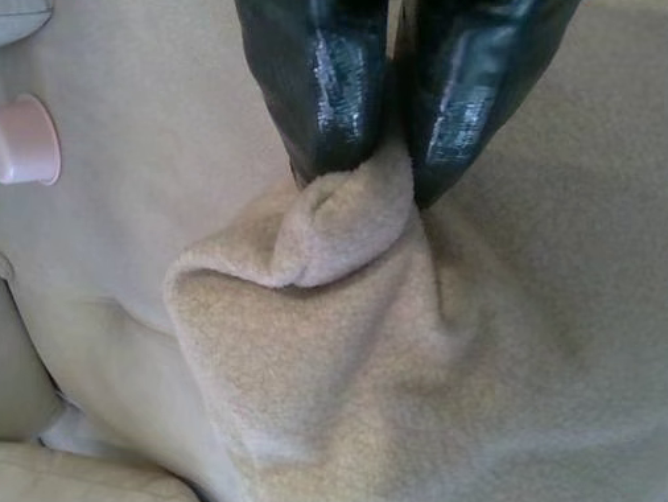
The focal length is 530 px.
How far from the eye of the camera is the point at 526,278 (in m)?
0.105

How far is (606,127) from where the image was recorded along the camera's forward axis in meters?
0.111

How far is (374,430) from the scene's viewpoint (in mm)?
89

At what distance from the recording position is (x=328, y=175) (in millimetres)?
74

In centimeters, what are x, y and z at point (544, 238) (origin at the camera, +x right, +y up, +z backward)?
(4.2, 0.2, -10.6)

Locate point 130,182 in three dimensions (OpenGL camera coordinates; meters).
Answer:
(-0.148, 0.049, -0.384)

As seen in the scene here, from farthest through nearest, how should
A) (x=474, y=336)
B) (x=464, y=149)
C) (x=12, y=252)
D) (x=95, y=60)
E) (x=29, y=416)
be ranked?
(x=29, y=416) → (x=12, y=252) → (x=95, y=60) → (x=474, y=336) → (x=464, y=149)

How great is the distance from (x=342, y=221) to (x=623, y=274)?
0.070 metres

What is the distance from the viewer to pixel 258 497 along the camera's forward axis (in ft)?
0.321

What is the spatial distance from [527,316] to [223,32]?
0.794ft

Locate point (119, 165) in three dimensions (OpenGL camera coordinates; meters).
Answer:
(-0.156, 0.062, -0.385)

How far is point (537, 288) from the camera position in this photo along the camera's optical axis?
0.105m

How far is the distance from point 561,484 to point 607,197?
0.058m

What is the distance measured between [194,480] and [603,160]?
1.722ft

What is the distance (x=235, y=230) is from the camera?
90mm

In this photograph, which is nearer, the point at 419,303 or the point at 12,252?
the point at 419,303

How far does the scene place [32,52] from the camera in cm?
40.7

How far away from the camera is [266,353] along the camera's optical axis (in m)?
0.086

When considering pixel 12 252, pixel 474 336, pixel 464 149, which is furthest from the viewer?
pixel 12 252

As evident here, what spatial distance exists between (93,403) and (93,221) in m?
0.347

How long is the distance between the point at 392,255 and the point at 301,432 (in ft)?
0.111

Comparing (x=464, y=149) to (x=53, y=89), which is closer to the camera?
(x=464, y=149)
